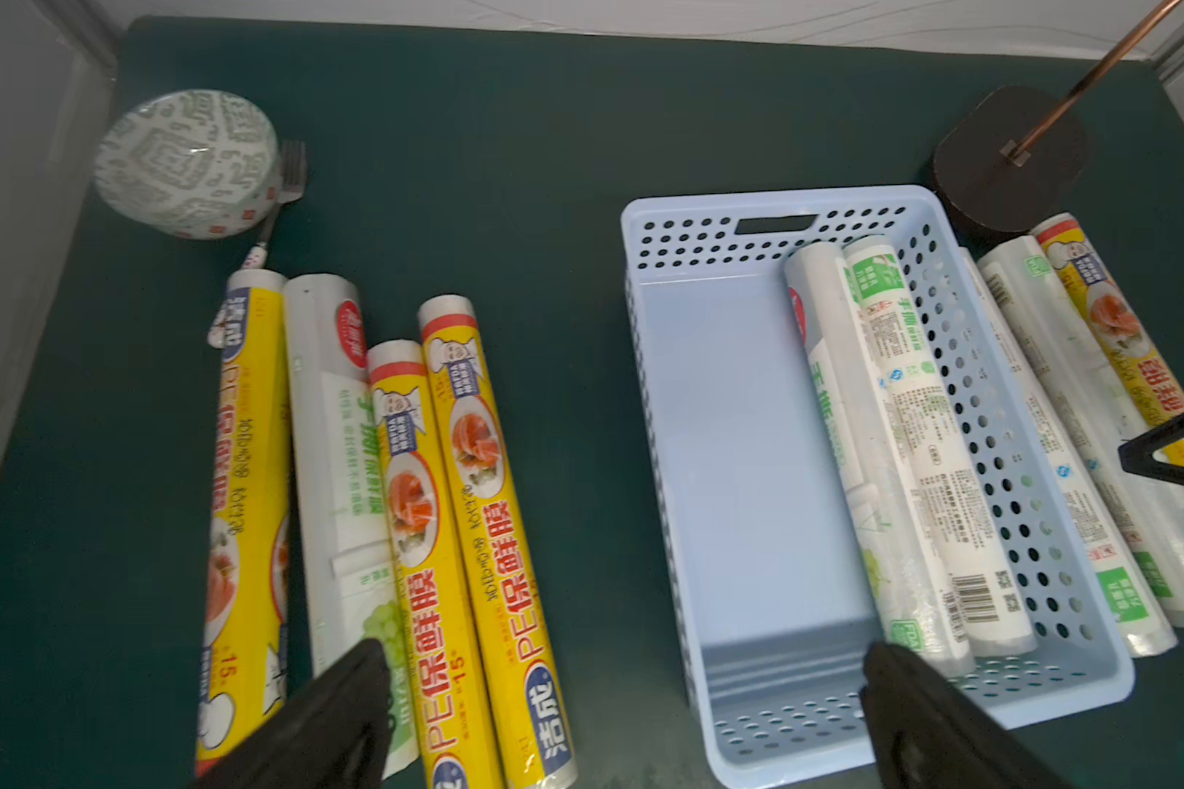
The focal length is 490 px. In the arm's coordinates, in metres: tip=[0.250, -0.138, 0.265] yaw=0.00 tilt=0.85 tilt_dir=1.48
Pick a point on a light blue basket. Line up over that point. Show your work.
Light blue basket: pixel (774, 603)
Where the gripper would land: (594, 622)
Offset right in the image ≈ 0.125 m
Offset up in the image ≈ 0.011 m
Image right, in the arm's axes = (cos(yaw), sin(yaw)) = (cos(0.00), sin(0.00)) = (1.000, 0.000)
Image up, in the arm's axes = (-sin(yaw), cos(yaw)) = (0.000, 1.000)
Move = offset right * image right + offset up * image up = 0.125 * (1.000, 0.000) + 0.011 * (0.000, 1.000) = (0.125, 0.011) m
Goal = tip + move = (0.250, -0.138) + (0.125, 0.011) = (0.375, -0.127) m
Distance to move = sqrt(0.125^2 + 0.011^2) = 0.125 m
Lined up before moving (within 0.02 m)? 0.125 >= 0.02, so no
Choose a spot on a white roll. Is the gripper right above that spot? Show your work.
White roll: pixel (925, 431)
Where the gripper would land: (594, 622)
Offset right in the image ≈ 0.228 m
Offset up in the image ≈ 0.117 m
Image right, in the arm's axes = (cos(yaw), sin(yaw)) = (cos(0.00), sin(0.00)) = (1.000, 0.000)
Image up, in the arm's axes = (-sin(yaw), cos(yaw)) = (0.000, 1.000)
Move = offset right * image right + offset up * image up = 0.228 * (1.000, 0.000) + 0.117 * (0.000, 1.000) = (0.228, 0.117) m
Goal = tip + move = (0.250, -0.138) + (0.228, 0.117) = (0.478, -0.021) m
Distance to move = sqrt(0.228^2 + 0.117^2) = 0.256 m
Lined up (within 0.02 m)? 0.256 >= 0.02, so no
